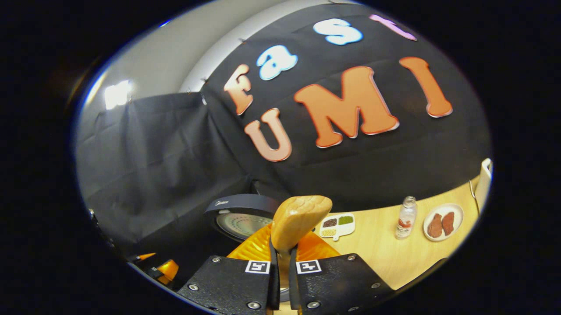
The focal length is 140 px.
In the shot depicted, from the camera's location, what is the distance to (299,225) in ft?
0.270

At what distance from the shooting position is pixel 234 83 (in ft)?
2.266

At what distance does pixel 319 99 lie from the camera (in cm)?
49.2

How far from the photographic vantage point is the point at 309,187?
69.3 cm

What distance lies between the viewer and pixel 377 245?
0.975 ft

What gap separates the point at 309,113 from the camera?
1.782 feet

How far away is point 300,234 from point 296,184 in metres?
0.662

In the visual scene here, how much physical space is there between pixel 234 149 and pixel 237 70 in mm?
580

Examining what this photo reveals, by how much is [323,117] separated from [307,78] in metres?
0.206

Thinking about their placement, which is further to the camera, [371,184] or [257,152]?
[257,152]

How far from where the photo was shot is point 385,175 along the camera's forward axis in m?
0.450

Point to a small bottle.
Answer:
[406, 217]

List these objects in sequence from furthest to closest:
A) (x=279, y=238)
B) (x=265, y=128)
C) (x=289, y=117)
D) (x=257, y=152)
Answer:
(x=257, y=152), (x=265, y=128), (x=289, y=117), (x=279, y=238)

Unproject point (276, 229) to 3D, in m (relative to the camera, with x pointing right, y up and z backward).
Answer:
(-0.003, -0.055, -0.086)

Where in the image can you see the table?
[385, 253]

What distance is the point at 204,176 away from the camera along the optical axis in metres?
0.855

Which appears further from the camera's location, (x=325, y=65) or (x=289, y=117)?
(x=289, y=117)

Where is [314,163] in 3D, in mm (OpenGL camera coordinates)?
(148, -16, -626)

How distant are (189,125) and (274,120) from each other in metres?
0.630
